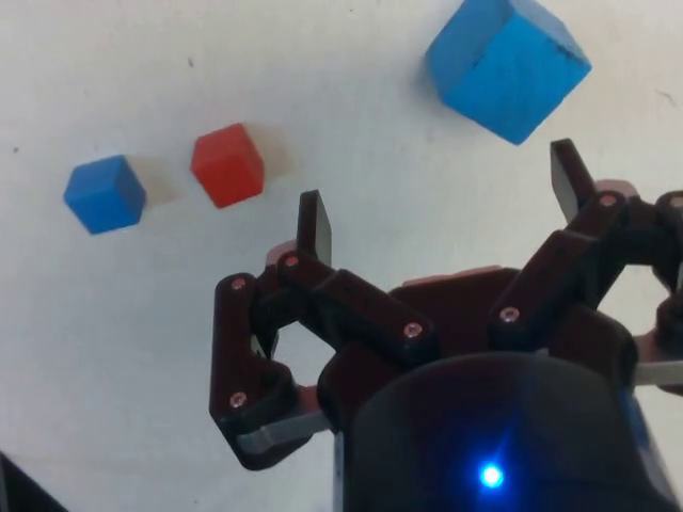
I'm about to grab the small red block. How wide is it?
3.7 cm
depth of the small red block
33.4 cm
